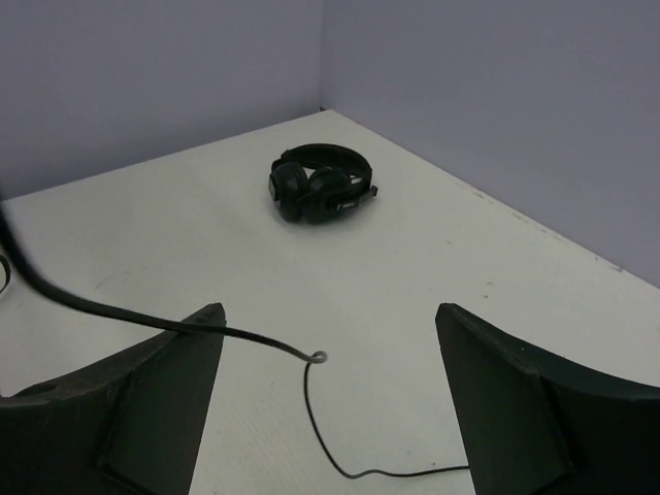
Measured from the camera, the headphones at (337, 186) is 573 millimetres away.
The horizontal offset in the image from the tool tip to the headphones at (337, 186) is 9 millimetres to the right.
